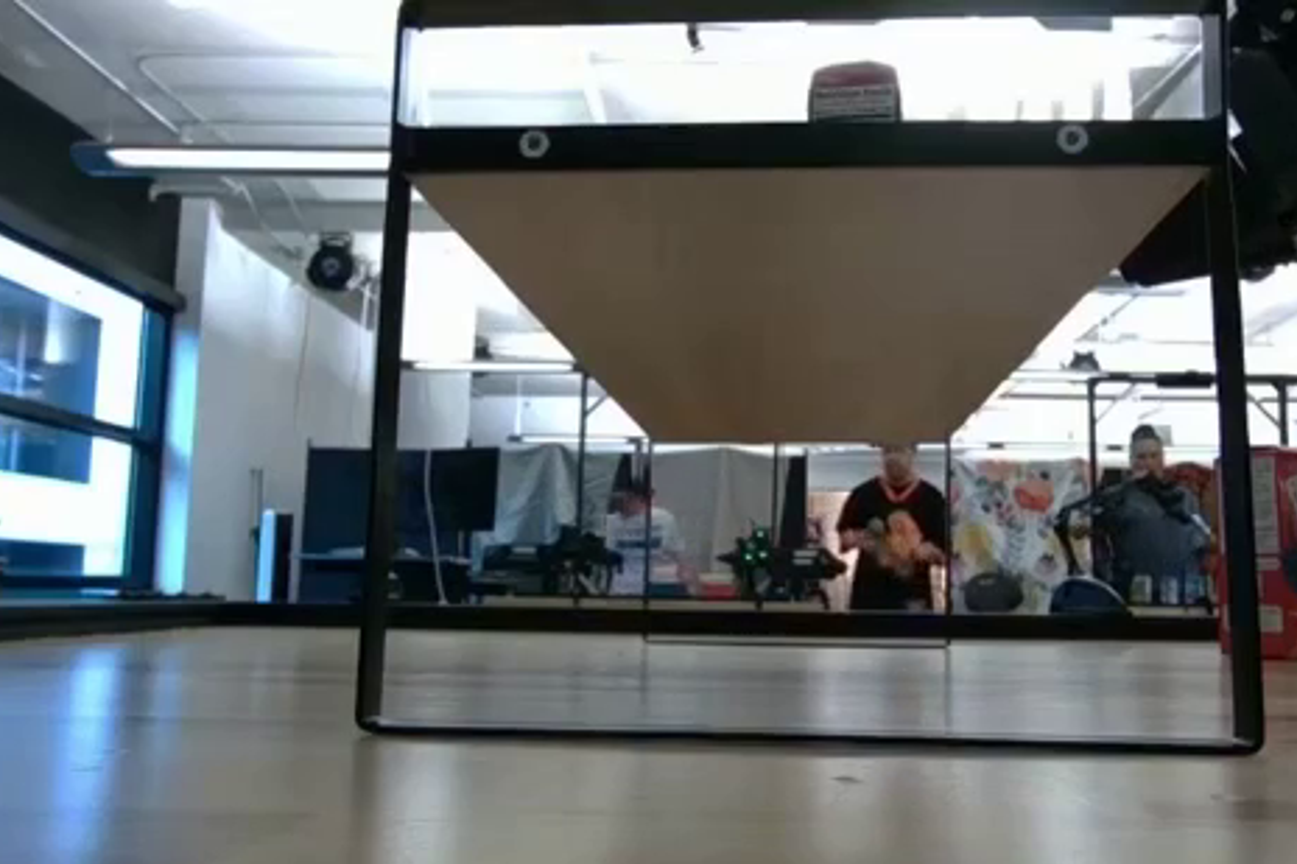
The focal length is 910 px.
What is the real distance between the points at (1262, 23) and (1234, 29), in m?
0.03
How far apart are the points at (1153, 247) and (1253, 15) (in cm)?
10.5
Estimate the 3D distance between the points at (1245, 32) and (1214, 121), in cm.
5.3
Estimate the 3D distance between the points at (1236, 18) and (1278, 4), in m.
0.03
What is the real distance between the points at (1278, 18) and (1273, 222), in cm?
8.9
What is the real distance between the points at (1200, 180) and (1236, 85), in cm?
7.0
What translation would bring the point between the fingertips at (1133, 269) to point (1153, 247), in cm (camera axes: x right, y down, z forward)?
-0.1, -0.5, -2.5
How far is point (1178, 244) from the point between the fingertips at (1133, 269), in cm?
3.6
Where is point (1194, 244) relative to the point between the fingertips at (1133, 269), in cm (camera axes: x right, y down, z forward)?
1.2, -0.1, -4.2
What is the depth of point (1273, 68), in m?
0.36
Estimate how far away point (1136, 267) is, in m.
0.47
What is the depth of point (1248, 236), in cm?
42.2
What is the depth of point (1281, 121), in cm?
35.7
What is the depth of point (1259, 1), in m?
0.41
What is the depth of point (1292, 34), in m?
0.41
